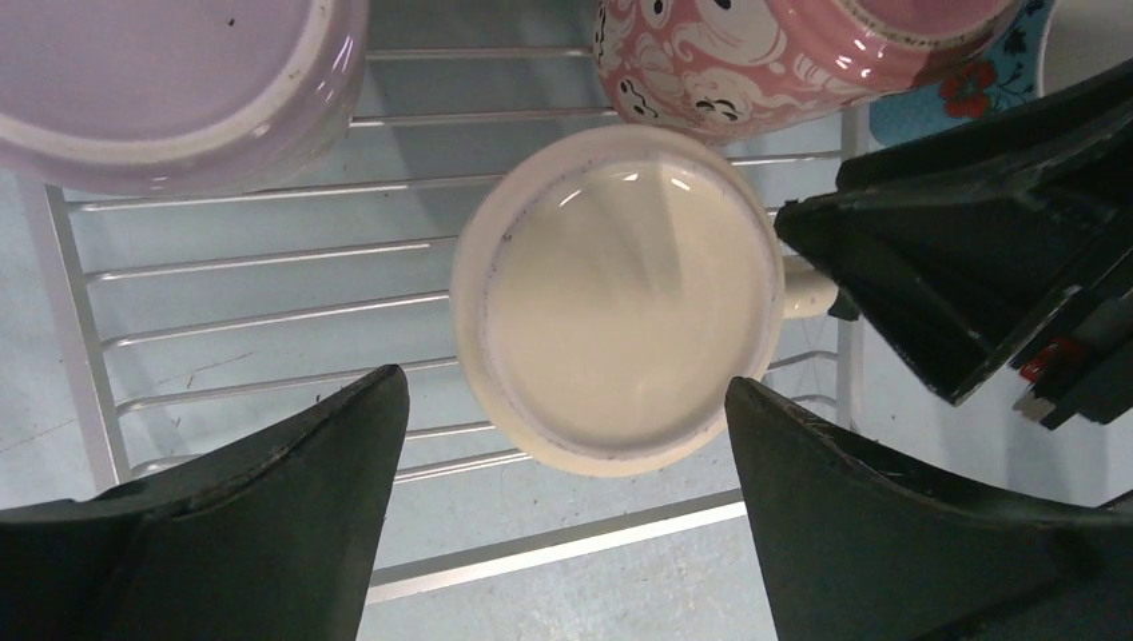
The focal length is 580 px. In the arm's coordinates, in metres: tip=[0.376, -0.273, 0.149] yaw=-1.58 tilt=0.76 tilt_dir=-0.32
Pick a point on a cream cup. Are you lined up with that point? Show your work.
Cream cup: at (620, 301)
Going straight down, the gripper lands at: (553, 380)
Offset right in the picture ≈ 0.020 m
Offset up in the picture ≈ 0.021 m
Picture right, in the arm's axes = (cos(yaw), sin(yaw)) = (cos(-1.58), sin(-1.58)) = (-0.009, -1.000)
Picture up, in the arm's axes = (-sin(yaw), cos(yaw)) = (1.000, -0.009)
Move = offset right × picture right + offset up × picture up = 0.020 × (-0.009, -1.000) + 0.021 × (1.000, -0.009) = (0.021, -0.020) m
New position = tip + move = (0.376, -0.273) + (0.021, -0.020) = (0.397, -0.293) m
Distance to move = √(0.021² + (-0.020)²) = 0.029 m
Lined up (within 0.02 m)? 0.029 ≥ 0.02, so no
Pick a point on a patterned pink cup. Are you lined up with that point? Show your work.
Patterned pink cup: at (748, 54)
Going straight down, the gripper lands at: (553, 380)
Offset right in the picture ≈ 0.050 m
Offset up in the picture ≈ 0.086 m
Picture right, in the arm's axes = (cos(yaw), sin(yaw)) = (cos(-1.58), sin(-1.58)) = (-0.009, -1.000)
Picture up, in the arm's axes = (-sin(yaw), cos(yaw)) = (1.000, -0.009)
Move = offset right × picture right + offset up × picture up = 0.050 × (-0.009, -1.000) + 0.086 × (1.000, -0.009) = (0.086, -0.051) m
New position = tip + move = (0.376, -0.273) + (0.086, -0.051) = (0.462, -0.324) m
Distance to move = √(0.086² + (-0.051)²) = 0.100 m
Lined up (within 0.02 m)? 0.100 ≥ 0.02, so no
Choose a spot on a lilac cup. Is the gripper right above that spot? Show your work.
Lilac cup: at (160, 80)
Going straight down, the gripper lands at: (553, 380)
Offset right in the picture ≈ -0.087 m
Offset up in the picture ≈ 0.073 m
Picture right, in the arm's axes = (cos(yaw), sin(yaw)) = (cos(-1.58), sin(-1.58)) = (-0.009, -1.000)
Picture up, in the arm's axes = (-sin(yaw), cos(yaw)) = (1.000, -0.009)
Move = offset right × picture right + offset up × picture up = -0.087 × (-0.009, -1.000) + 0.073 × (1.000, -0.009) = (0.074, 0.086) m
New position = tip + move = (0.376, -0.273) + (0.074, 0.086) = (0.450, -0.187) m
Distance to move = √(0.074² + 0.086²) = 0.113 m
Lined up (within 0.02 m)? 0.113 ≥ 0.02, so no
